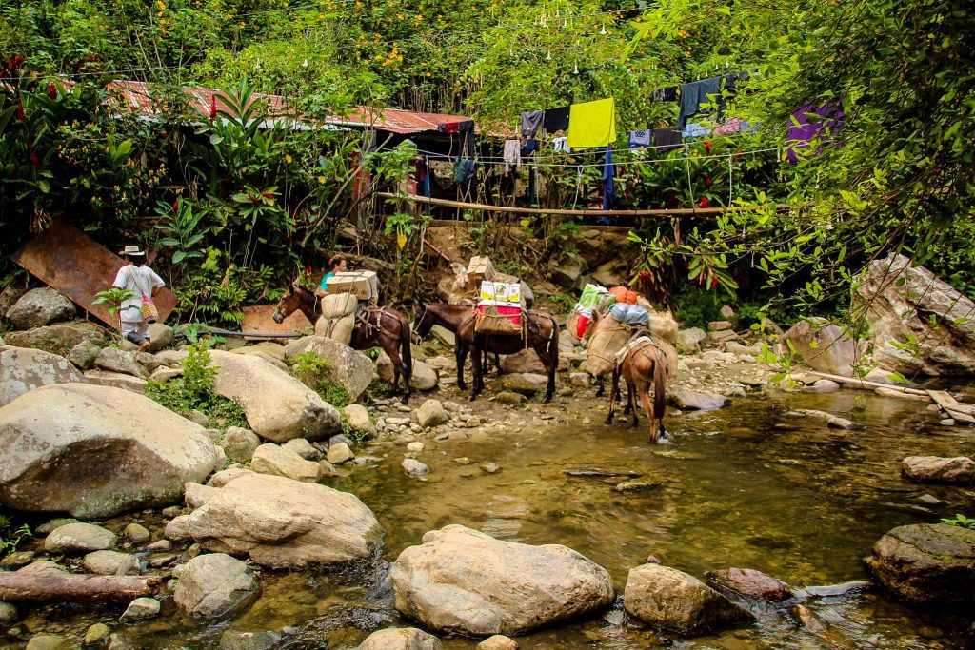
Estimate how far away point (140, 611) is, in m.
4.93
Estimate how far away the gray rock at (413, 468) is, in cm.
797.7
